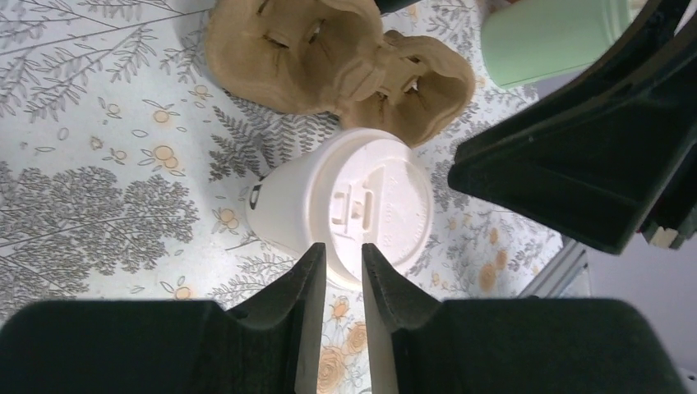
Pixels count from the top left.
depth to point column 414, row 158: 0.200 metres.
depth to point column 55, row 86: 0.199 metres.
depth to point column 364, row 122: 0.315 metres.
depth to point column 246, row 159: 0.268 metres.
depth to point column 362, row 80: 0.265 metres.
